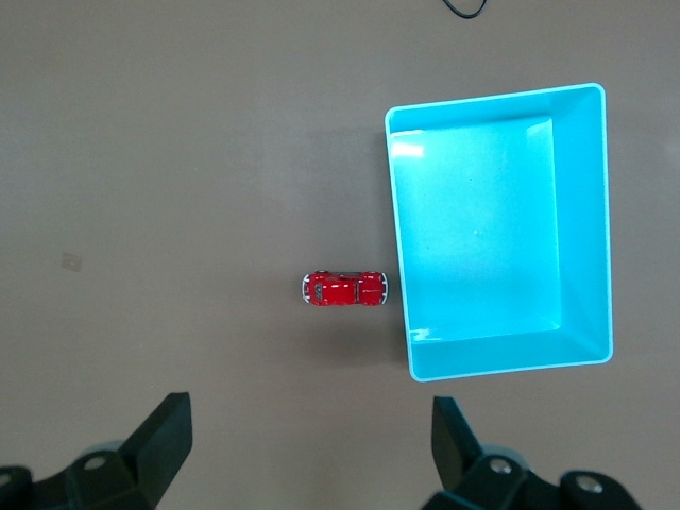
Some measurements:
The toy near <345, 288> has a depth from the camera of 536 mm.
The z-distance from the camera to the spot at <651, 320> is 571 mm.
From the look of it, the box near <478, 234> is 563 mm from the camera.
The distance separating the spot at <381, 37> and the box near <478, 234> is roughly 291 mm.
